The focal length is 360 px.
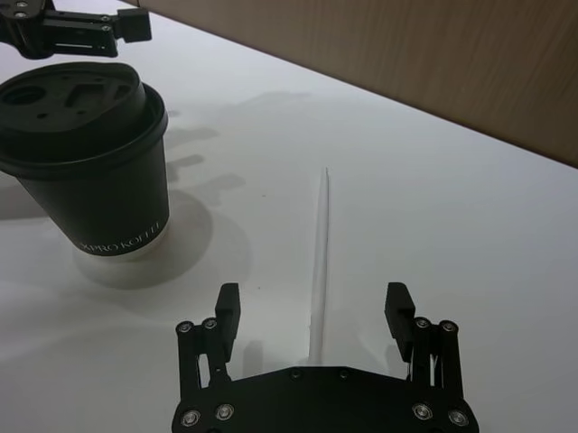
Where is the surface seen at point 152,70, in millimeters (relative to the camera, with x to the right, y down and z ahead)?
(-168, -177, 428)

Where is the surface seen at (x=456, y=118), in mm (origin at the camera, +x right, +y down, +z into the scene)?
(184, -109, 392)

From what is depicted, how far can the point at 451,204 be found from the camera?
30.2 cm

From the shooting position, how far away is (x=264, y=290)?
0.231m

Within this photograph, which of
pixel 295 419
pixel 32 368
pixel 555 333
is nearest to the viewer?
pixel 295 419

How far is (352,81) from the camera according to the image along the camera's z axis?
439 millimetres

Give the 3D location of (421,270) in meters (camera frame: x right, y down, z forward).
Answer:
(0.093, 0.038, 0.253)

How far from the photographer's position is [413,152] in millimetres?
347

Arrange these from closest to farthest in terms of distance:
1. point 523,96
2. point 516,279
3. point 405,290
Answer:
1. point 405,290
2. point 516,279
3. point 523,96

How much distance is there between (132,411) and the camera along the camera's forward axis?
17.7 centimetres

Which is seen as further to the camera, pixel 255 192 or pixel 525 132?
pixel 525 132

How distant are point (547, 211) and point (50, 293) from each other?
0.386 m

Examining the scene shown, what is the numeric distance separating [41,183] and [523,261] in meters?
0.314

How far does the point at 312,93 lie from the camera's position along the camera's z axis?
1.362 feet

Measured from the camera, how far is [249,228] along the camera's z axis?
10.50 inches

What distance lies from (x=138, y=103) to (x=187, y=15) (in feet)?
1.421

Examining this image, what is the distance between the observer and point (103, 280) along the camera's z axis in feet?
0.744

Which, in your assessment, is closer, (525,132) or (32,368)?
(32,368)

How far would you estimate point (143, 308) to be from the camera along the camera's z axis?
0.216m

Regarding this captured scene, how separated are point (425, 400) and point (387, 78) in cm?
38.1

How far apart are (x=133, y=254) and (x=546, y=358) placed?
268mm

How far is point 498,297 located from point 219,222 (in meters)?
0.205

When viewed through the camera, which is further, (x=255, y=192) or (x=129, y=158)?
(x=255, y=192)
